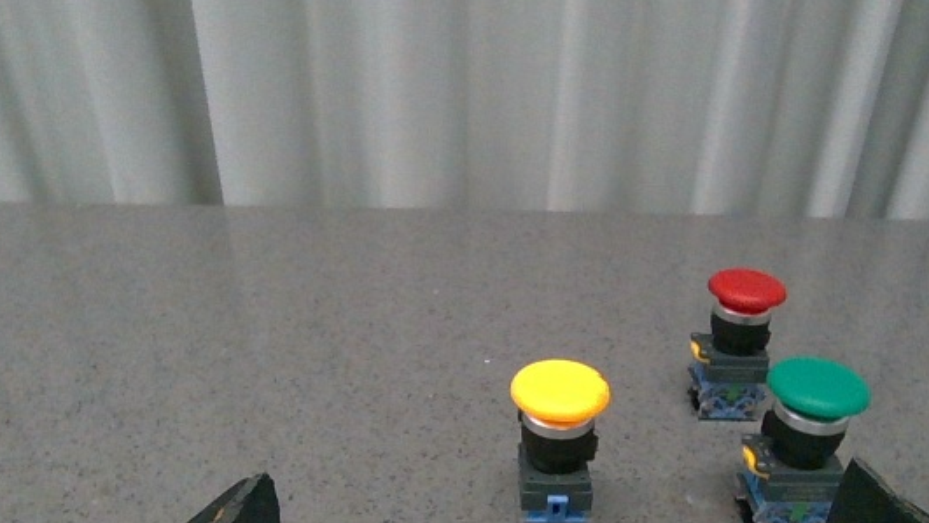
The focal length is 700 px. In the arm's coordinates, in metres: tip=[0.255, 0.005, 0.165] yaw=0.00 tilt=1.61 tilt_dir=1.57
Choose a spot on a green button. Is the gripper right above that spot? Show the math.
Green button: pixel (817, 387)
Going straight down, the gripper lands: below the image
Gap right in the image ≈ 0.121 m
Gap up in the image ≈ 0.146 m
Image right, in the arm's axes = (cos(yaw), sin(yaw)) = (cos(0.00), sin(0.00)) = (1.000, 0.000)
Image up, in the arm's axes = (-sin(yaw), cos(yaw)) = (0.000, 1.000)
Move = gap right * image right + gap up * image up = 0.121 * (1.000, 0.000) + 0.146 * (0.000, 1.000) = (0.121, 0.146) m
Goal = tip + move = (0.255, 0.005) + (0.121, 0.146) = (0.376, 0.151) m
Length of the move = sqrt(0.121^2 + 0.146^2) = 0.190 m
Lined up (within 0.02 m)? 0.190 >= 0.02, so no
